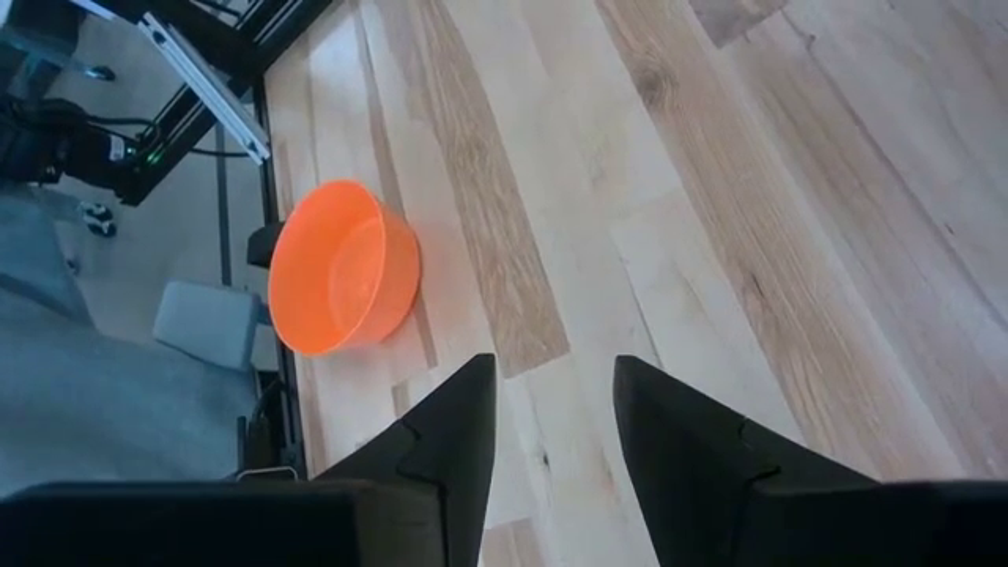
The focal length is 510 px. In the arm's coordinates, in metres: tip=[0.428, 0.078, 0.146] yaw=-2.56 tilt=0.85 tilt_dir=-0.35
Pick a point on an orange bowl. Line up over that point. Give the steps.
Orange bowl: pixel (344, 266)
Going straight down, the gripper lands at: (716, 407)
Offset right in the image ≈ -0.259 m
Offset up in the image ≈ 0.113 m
Image right, in the arm's axes = (cos(yaw), sin(yaw)) = (cos(-2.56), sin(-2.56)) = (-0.836, -0.549)
Image up, in the arm's axes = (-sin(yaw), cos(yaw)) = (0.549, -0.836)
Move = offset right × image right + offset up × image up = -0.259 × (-0.836, -0.549) + 0.113 × (0.549, -0.836) = (0.279, 0.048) m
Goal = tip + move = (0.428, 0.078) + (0.279, 0.048) = (0.707, 0.126) m
Distance to move = √(0.279² + 0.048²) = 0.283 m
Lined up before moving (within 0.02 m)? 0.283 ≥ 0.02, so no
